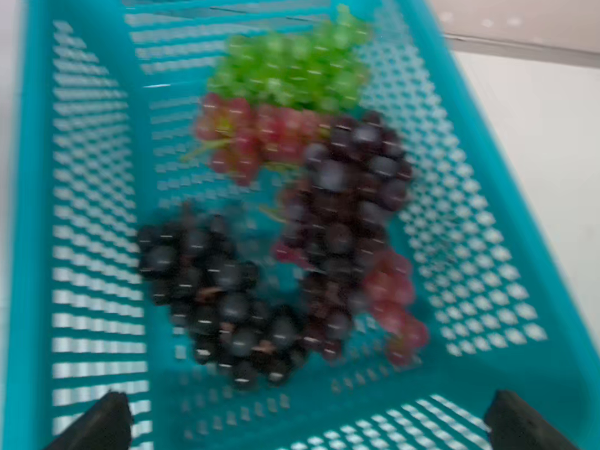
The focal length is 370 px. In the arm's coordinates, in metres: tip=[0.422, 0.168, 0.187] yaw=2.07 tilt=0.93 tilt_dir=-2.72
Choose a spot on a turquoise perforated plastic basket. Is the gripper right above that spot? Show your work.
Turquoise perforated plastic basket: pixel (25, 214)
Spot straight below the gripper: (284, 403)
Offset right in the picture ≈ -0.130 m
Offset up in the picture ≈ 0.074 m
Picture right, in the arm's axes = (cos(yaw), sin(yaw)) = (cos(2.07), sin(2.07)) = (-0.479, 0.878)
Picture up, in the arm's axes = (-sin(yaw), cos(yaw)) = (-0.878, -0.479)
Move = offset right × picture right + offset up × picture up = -0.130 × (-0.479, 0.878) + 0.074 × (-0.878, -0.479) = (-0.003, -0.150) m
Target = tip + move = (0.422, 0.168) + (-0.003, -0.150) = (0.419, 0.018) m
Distance to move = √((-0.003)² + (-0.150)²) = 0.150 m
Lined up (within 0.02 m)? 0.150 ≥ 0.02, so no
